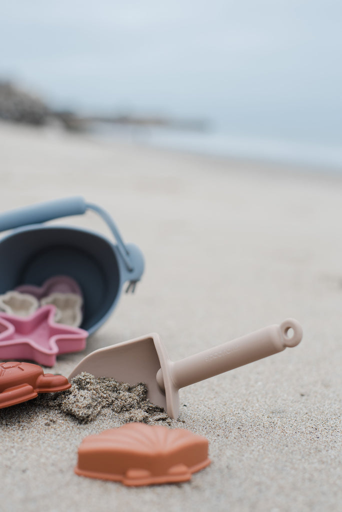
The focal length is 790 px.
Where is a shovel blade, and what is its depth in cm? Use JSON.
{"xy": [127, 365], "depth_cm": 64.8}
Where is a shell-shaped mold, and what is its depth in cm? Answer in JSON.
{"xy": [142, 454], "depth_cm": 53.2}
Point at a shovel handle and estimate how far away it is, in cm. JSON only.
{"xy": [233, 353], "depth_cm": 58.5}
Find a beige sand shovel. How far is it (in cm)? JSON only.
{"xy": [185, 369], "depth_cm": 60.1}
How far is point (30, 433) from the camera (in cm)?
59.1
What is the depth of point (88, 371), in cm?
65.3
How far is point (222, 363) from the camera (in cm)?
59.2
